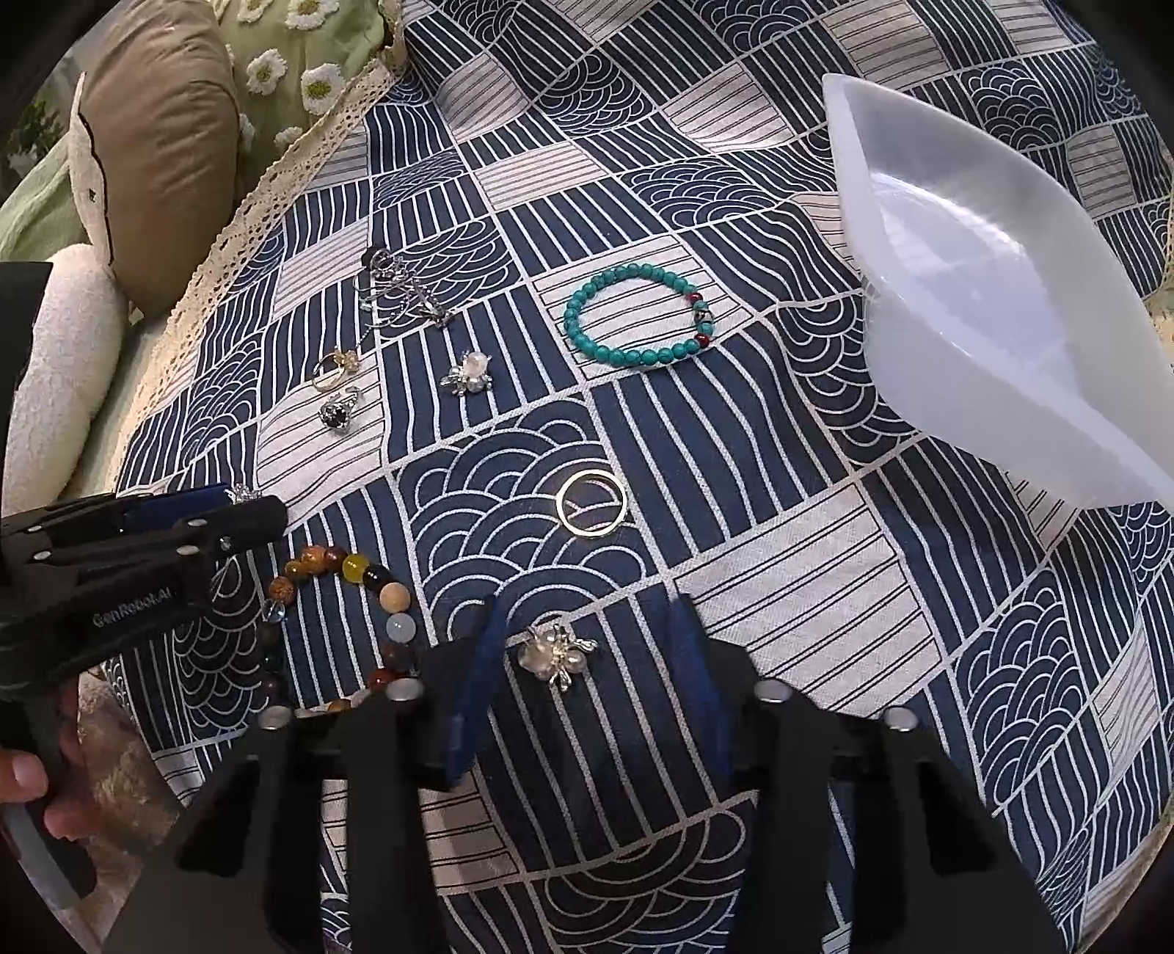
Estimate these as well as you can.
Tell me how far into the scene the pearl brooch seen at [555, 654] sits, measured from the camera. About 12.5 cm
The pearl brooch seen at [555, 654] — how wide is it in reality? About 2.0 cm
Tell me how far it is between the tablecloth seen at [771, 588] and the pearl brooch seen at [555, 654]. About 6.7 cm
